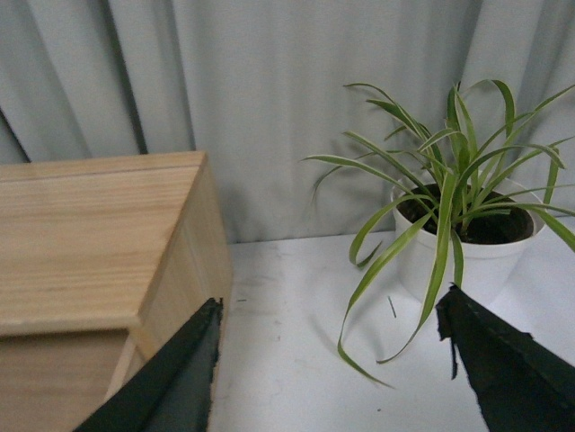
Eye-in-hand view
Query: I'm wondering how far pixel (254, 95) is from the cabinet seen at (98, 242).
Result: about 10.3 in
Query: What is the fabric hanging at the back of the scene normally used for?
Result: It is normally used as a curtain to block light or to screen off an area.
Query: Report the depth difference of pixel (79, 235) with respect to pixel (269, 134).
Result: about -7.1 in
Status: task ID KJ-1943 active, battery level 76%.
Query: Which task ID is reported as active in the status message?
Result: KJ-1943
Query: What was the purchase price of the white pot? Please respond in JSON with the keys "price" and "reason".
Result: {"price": null, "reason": "The price cannot be determined from the photo."}
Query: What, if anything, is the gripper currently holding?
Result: Nothing.
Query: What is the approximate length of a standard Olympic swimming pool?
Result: A standard Olympic swimming pool is 50 metres long.
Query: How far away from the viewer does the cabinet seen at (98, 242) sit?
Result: about 11.5 in
